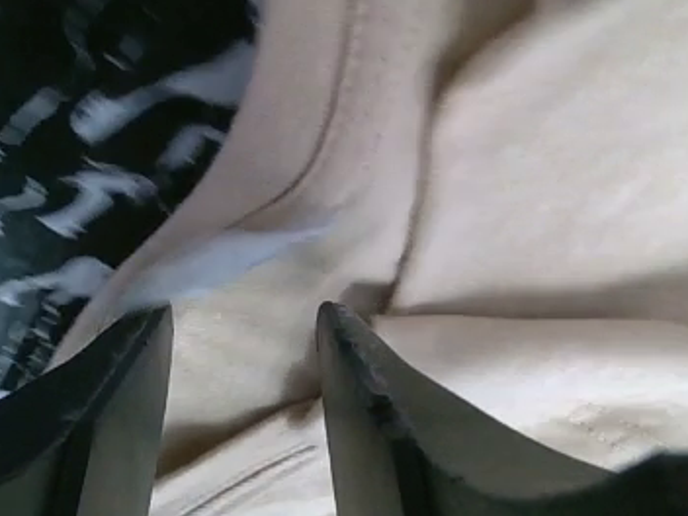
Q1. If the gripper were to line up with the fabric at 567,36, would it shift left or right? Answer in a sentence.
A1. Relative to the end effector, the fabric at 567,36 falls on the right.

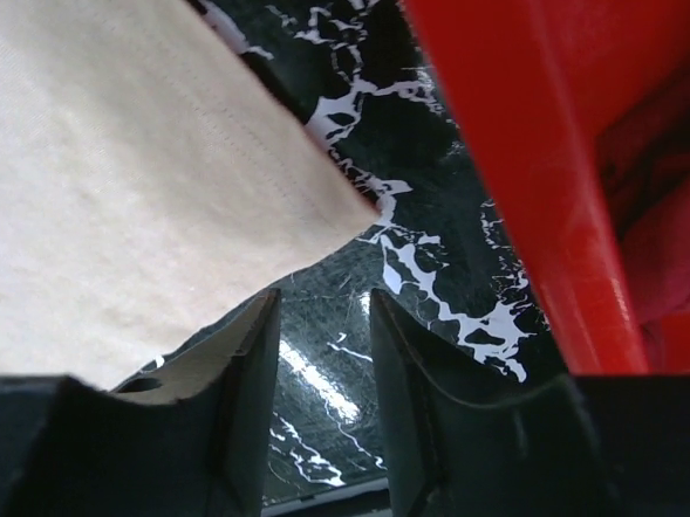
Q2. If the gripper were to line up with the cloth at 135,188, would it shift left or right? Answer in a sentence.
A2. Relative to the end effector, the cloth at 135,188 falls on the left.

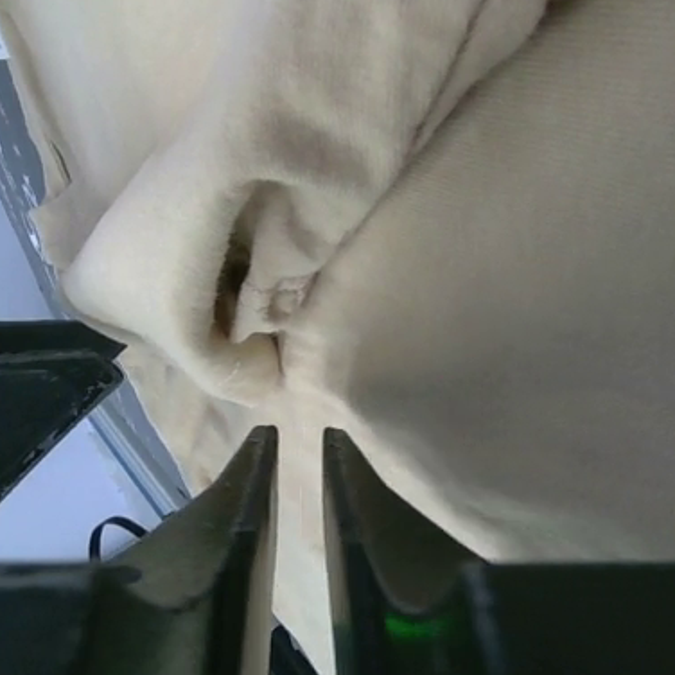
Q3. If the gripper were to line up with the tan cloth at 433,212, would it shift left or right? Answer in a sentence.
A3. Relative to the end effector, the tan cloth at 433,212 falls on the right.

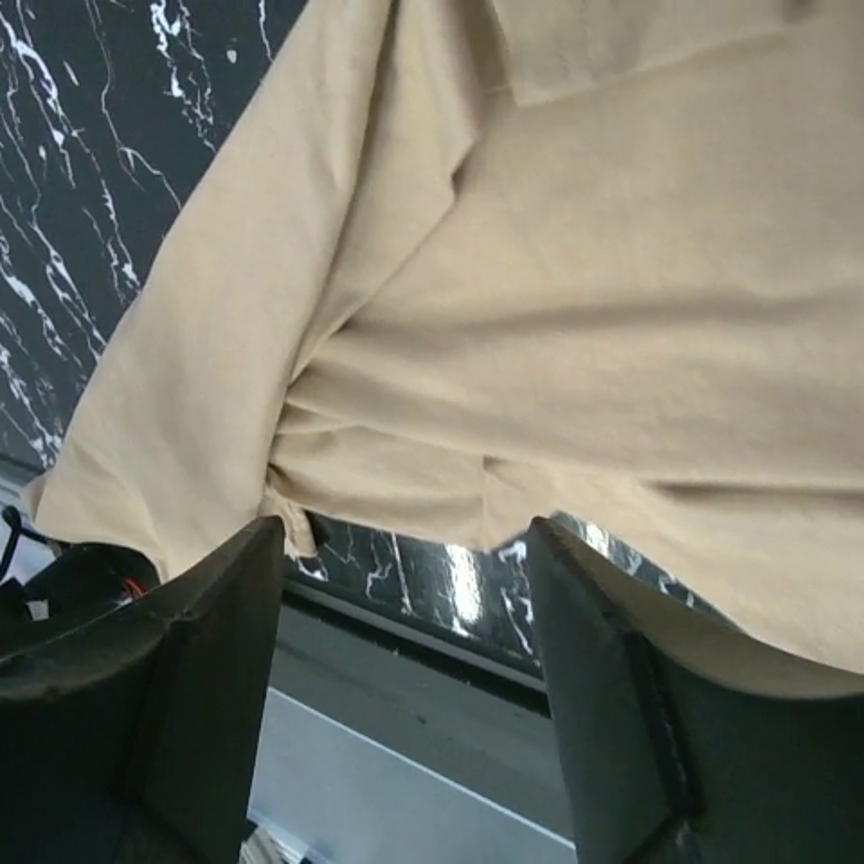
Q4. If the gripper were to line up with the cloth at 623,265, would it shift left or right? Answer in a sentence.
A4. Relative to the end effector, the cloth at 623,265 falls on the right.

